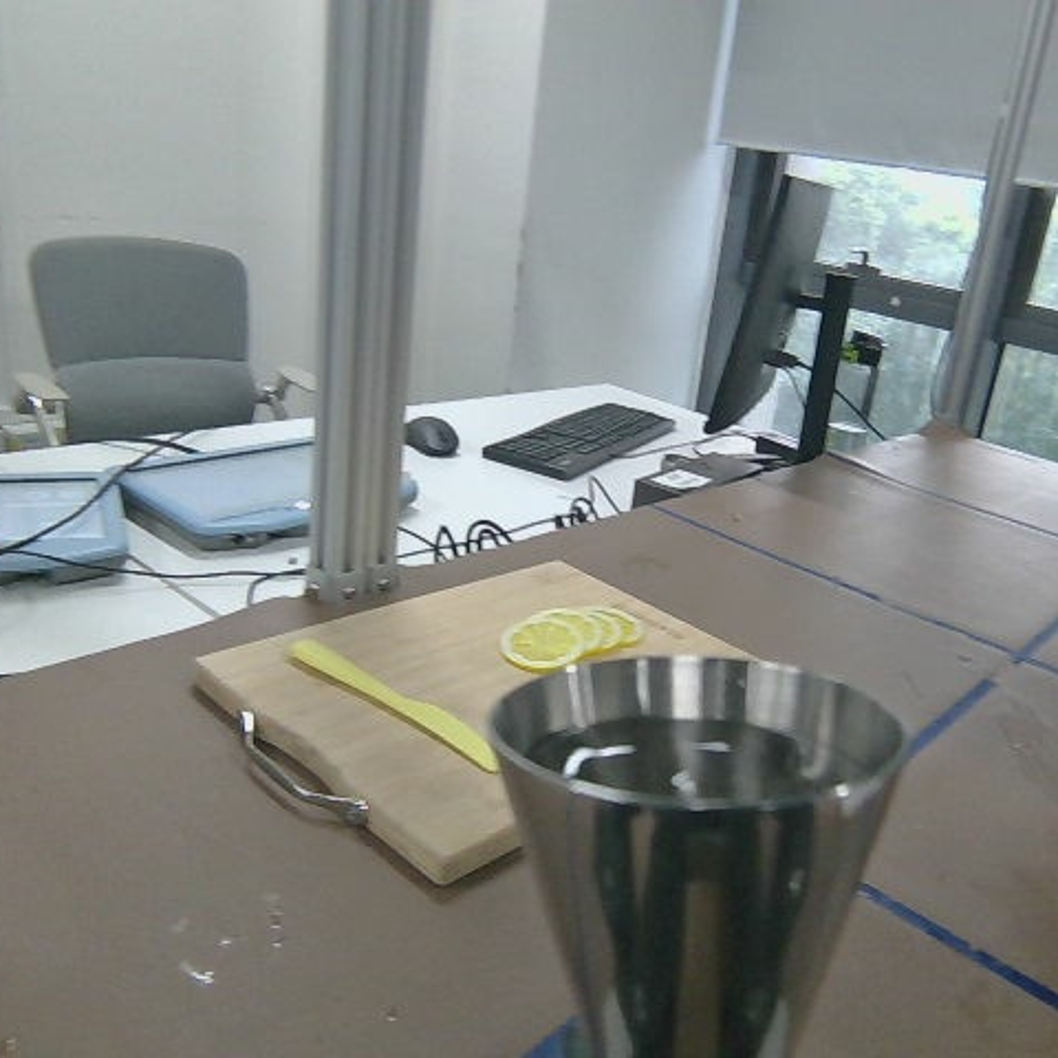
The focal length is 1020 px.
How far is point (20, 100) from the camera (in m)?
2.221
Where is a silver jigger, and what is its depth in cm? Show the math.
Pixel: (741, 854)
Opposite edges: (527, 857), (867, 857)
Apparent span = 867 - 527 = 340 px
Real span ~ 3.6 cm
Depth = focal length * real span / apparent span = 1020 * 3.6 / 340 = 10.8 cm
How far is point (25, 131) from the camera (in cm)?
224.9
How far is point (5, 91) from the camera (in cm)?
219.2
